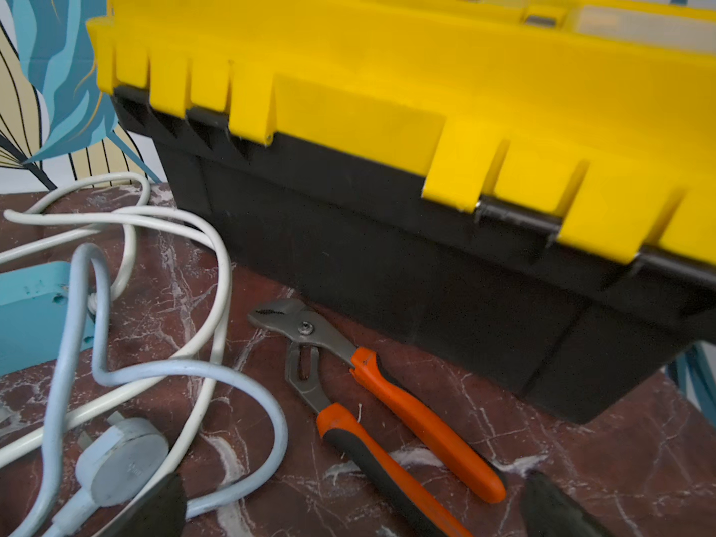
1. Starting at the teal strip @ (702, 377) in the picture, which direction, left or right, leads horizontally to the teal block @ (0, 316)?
Left.
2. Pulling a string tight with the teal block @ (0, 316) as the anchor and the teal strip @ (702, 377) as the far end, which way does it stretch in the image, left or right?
Right.
